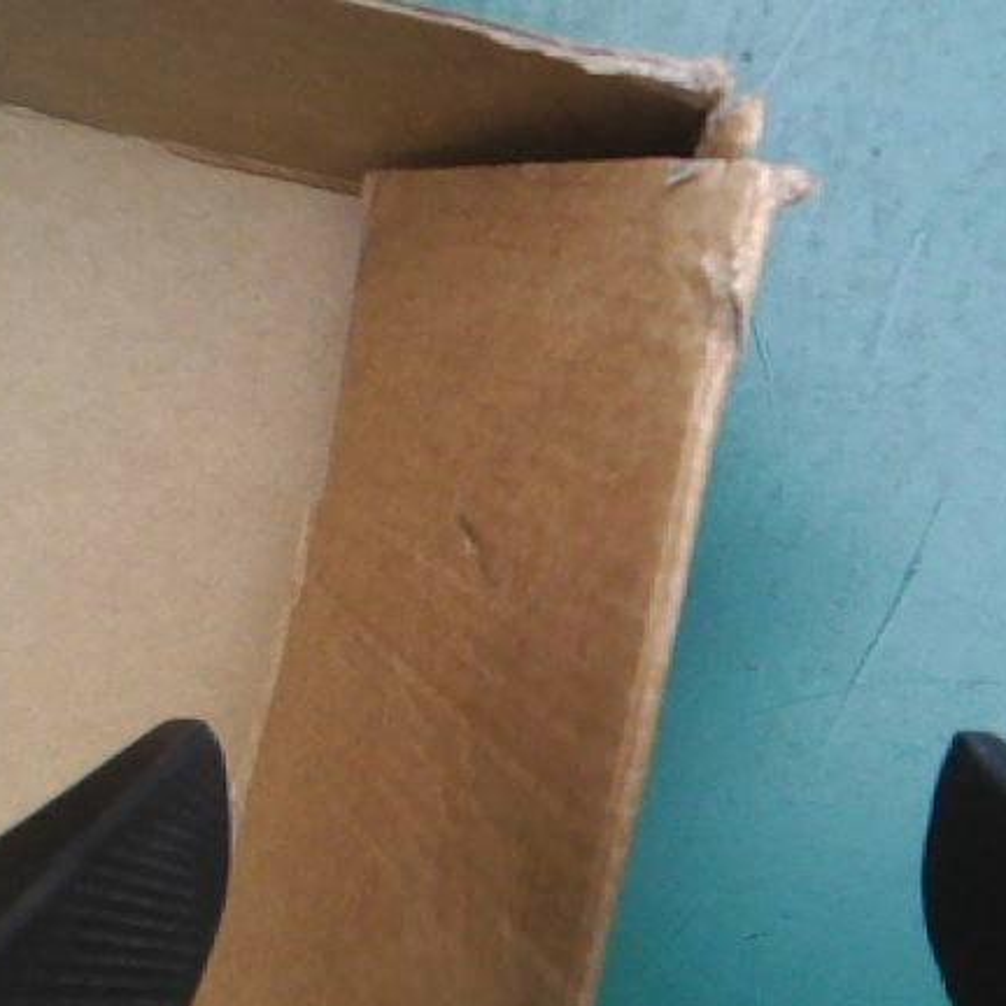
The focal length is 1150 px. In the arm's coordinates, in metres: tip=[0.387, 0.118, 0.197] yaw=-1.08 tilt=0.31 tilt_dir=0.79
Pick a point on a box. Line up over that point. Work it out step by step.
Box: pixel (110, 268)
Where the gripper would land: (577, 807)
Error right in the picture ~ -0.104 m
Error up in the picture ~ 0.070 m
Picture right, in the arm's axes = (cos(yaw), sin(yaw)) = (cos(-1.08), sin(-1.08)) = (0.471, -0.882)
Picture up, in the arm's axes = (-sin(yaw), cos(yaw)) = (0.882, 0.471)
Move = error right * picture right + error up * picture up = -0.104 * (0.471, -0.882) + 0.070 * (0.882, 0.471) = (0.013, 0.125) m
Target = tip + move = (0.387, 0.118) + (0.013, 0.125) = (0.400, 0.243) m
Length of the move = sqrt(0.013**2 + 0.125**2) = 0.126 m
Lined up before moving (within 0.02 m)? 0.126 >= 0.02, so no
